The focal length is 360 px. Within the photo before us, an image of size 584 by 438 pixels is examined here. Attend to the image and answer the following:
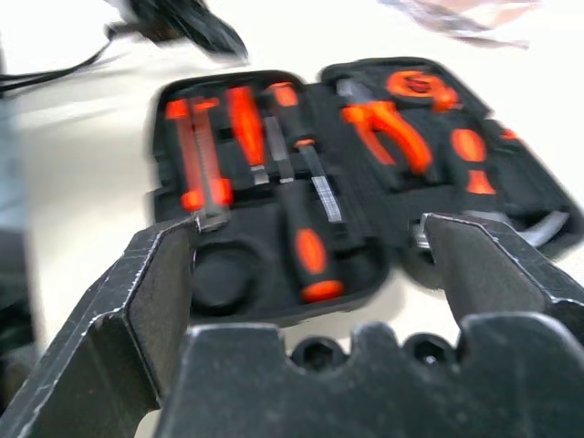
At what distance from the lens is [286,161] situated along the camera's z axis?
0.28 meters

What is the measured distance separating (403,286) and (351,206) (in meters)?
0.06

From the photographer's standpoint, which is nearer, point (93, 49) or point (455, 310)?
point (455, 310)

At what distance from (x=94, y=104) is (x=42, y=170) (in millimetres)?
93

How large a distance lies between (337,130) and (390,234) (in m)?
0.11

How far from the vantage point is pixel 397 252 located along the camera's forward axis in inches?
9.06

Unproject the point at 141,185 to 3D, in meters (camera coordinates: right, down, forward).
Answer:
(-0.117, -0.025, 0.288)

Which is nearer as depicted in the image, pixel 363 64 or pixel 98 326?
pixel 98 326

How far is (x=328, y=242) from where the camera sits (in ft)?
0.77

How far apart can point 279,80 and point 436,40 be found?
243mm

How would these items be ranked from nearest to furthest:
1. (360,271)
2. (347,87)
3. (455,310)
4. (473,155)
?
(455,310) < (360,271) < (473,155) < (347,87)

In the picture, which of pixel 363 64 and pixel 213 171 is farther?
pixel 363 64

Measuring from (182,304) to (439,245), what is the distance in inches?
2.56

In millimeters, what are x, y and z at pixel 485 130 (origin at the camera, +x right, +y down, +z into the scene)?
(164, -73, 302)

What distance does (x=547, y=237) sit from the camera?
0.24 meters

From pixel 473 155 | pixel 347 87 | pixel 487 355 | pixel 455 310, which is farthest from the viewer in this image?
pixel 347 87

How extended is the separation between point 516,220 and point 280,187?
0.549ft

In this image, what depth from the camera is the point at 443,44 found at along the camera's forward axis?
448mm

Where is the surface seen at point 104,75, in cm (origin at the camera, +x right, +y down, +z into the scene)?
(-19.6, -15.0, 38.2)

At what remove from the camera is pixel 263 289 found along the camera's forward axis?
211mm

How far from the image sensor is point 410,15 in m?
0.47

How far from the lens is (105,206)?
0.892 feet

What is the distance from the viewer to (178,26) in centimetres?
29.9
